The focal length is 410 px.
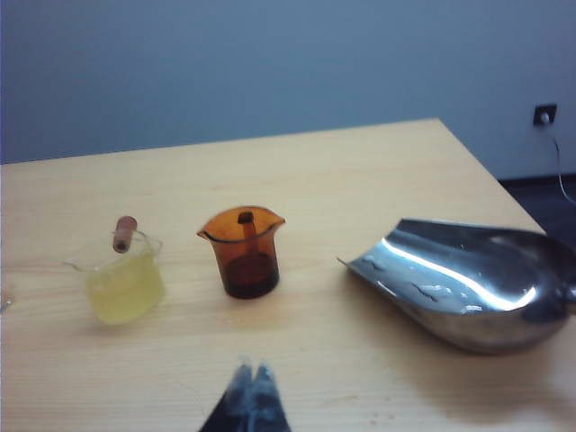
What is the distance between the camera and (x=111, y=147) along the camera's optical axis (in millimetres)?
1902

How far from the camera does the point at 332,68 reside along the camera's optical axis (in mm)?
1689

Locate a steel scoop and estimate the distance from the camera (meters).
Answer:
[468, 283], 0.304 meters

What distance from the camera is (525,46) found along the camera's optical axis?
167.1 cm

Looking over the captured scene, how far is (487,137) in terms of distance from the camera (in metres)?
1.875

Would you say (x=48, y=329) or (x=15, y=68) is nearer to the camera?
(x=48, y=329)

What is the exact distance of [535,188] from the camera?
1.989 metres

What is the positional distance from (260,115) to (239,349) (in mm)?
1586

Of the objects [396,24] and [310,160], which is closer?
[310,160]

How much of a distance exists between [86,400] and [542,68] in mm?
2000

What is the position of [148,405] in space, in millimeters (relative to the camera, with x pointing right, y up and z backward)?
(-94, -123, -266)

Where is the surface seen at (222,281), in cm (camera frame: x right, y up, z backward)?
(-6.1, -5.7, -35.3)

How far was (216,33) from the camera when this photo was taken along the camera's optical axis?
5.313ft

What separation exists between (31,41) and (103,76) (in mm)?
306

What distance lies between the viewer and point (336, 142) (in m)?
0.649

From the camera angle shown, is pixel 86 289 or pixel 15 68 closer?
pixel 86 289

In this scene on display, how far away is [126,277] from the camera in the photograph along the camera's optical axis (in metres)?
0.325

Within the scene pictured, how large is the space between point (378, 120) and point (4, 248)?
5.196ft
